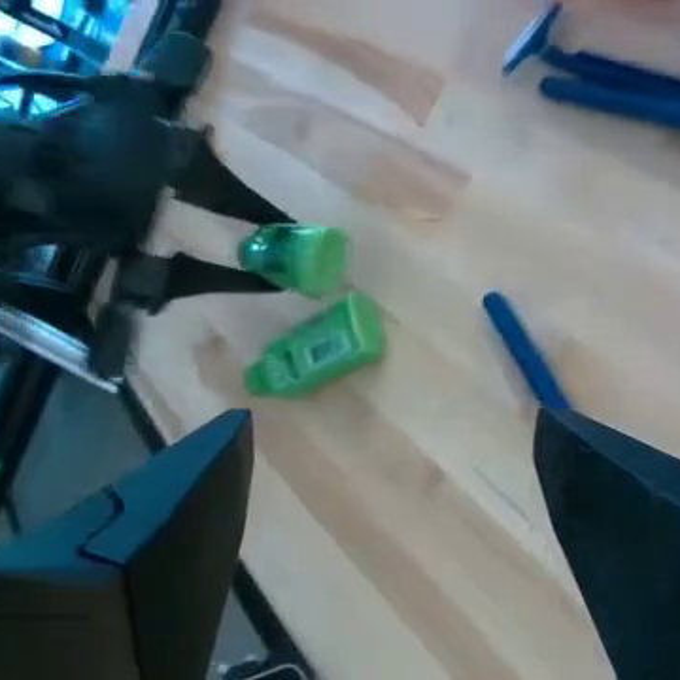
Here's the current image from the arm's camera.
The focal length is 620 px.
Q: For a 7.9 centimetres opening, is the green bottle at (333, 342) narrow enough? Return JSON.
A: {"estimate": true}
